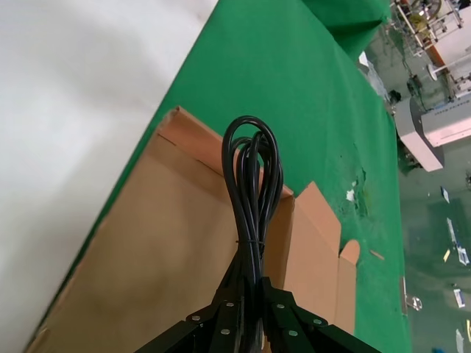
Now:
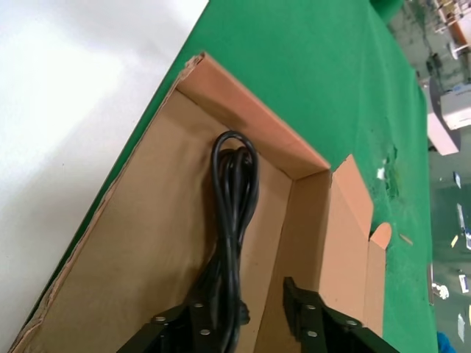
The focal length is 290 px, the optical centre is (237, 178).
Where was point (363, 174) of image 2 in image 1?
[328, 197]
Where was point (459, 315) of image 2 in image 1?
[457, 330]
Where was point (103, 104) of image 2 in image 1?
[97, 151]
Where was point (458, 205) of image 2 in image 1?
[448, 219]
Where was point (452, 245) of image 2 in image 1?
[445, 260]
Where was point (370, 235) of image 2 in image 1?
[340, 252]
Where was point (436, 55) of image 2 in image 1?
[415, 77]
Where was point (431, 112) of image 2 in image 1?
[411, 131]
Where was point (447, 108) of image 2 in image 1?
[428, 127]
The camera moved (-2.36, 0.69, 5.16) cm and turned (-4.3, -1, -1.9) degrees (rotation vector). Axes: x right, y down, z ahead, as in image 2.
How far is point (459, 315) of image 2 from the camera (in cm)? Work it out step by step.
In image 1: (457, 330)
Lens distortion: small
With the camera's turn undone = (457, 330) rotated by (4.3, 1, 1.9) degrees = (452, 312)
Disparity in x = 452 - 459 = -7 px, too small to triangulate
Estimated depth: about 253.6 cm
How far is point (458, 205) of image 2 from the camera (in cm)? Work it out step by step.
In image 1: (448, 219)
Lens distortion: small
With the camera's turn undone = (448, 219) rotated by (4.3, 1, 1.9) degrees = (453, 204)
Disparity in x = 453 - 458 = -5 px, too small to triangulate
Estimated depth: about 322.7 cm
